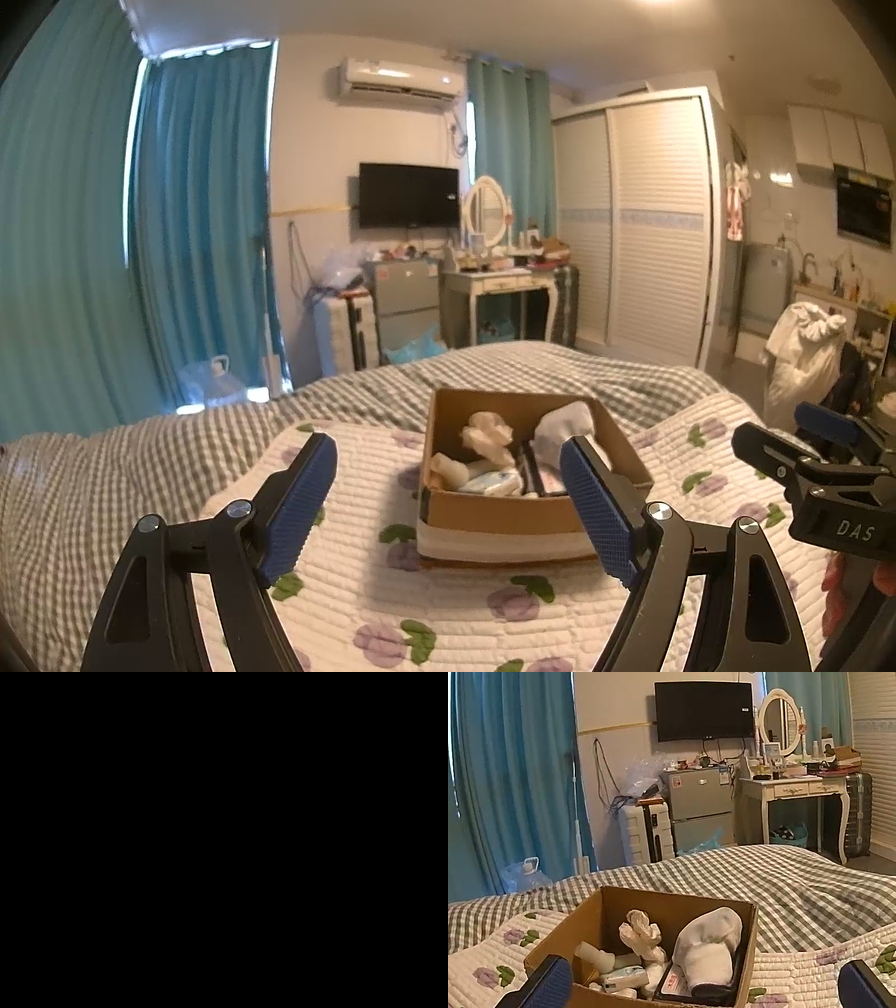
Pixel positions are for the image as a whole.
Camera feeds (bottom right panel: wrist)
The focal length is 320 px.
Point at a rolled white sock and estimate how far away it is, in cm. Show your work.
Pixel: (707, 949)
Edge pixels: (682, 969), (732, 961)
Size in the image = √((732 - 682)² + (969 - 961)²) = 51 px
Physical size ≈ 5.4 cm
Depth = focal length · physical size / size in the image = 320 · 5.4 / 51 = 33.9 cm
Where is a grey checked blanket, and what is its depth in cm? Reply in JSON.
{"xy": [810, 881], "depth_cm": 59.2}
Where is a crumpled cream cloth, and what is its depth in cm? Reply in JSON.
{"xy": [641, 929], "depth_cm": 39.4}
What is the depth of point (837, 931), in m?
0.445
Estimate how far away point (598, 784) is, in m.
2.075
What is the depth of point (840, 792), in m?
2.176
